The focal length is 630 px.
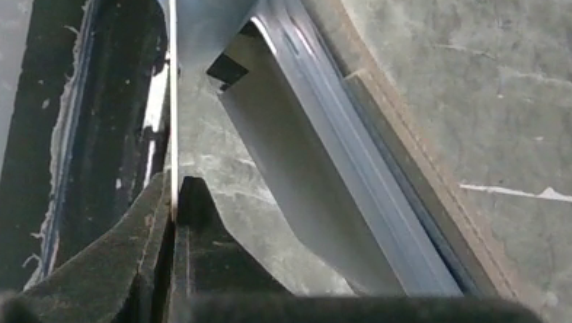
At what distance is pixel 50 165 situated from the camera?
34.2 cm

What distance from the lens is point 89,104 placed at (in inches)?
13.34

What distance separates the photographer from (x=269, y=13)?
0.088m

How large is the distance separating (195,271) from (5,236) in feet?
1.022

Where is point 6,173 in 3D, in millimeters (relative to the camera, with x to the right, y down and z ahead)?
(-168, 8, 363)

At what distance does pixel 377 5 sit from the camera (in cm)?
26.2

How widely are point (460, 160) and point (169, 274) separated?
171 mm

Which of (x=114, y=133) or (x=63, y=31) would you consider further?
(x=63, y=31)

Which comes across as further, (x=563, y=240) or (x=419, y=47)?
(x=419, y=47)

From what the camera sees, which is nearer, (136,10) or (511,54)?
(511,54)

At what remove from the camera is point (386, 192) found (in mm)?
85

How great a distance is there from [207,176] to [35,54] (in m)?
0.150

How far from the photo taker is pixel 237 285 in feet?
0.272

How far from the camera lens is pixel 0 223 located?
14.15 inches

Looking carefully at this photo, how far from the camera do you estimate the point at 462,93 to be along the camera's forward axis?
9.51 inches

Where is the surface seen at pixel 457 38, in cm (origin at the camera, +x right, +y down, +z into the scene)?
(6.3, -4.7, 24.5)

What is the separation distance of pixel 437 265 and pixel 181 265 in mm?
34

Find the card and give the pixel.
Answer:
[171, 44]
